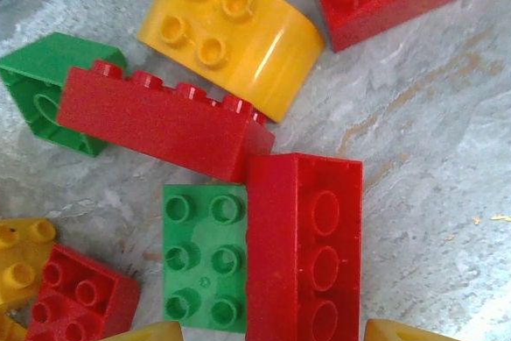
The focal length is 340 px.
[request] Would the gripper need to travel left to come in line with the green brick @ <204, 257>, which stays still? True or false?
[reply] True
[request] Which 3D move takes the green brick @ <204, 257> to the long red brick @ <304, 272>, stated as camera left/right, up/down and forward/back distances? Use m. Round it.
[reply] 0.03 m right, 0.00 m down, 0.02 m back
